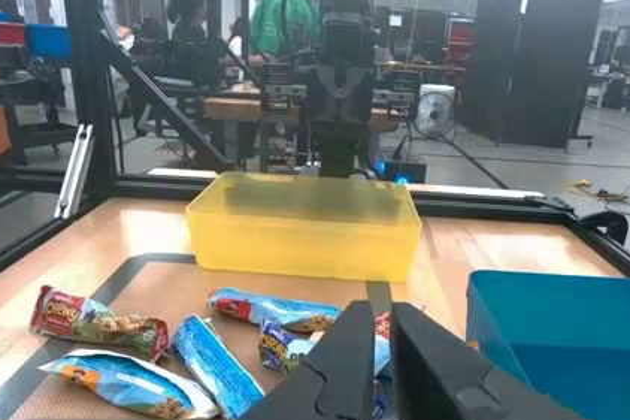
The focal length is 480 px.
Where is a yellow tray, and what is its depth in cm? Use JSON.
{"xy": [276, 224], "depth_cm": 51.6}
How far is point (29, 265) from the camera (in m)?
0.514
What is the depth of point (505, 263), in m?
0.603
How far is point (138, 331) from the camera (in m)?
0.372
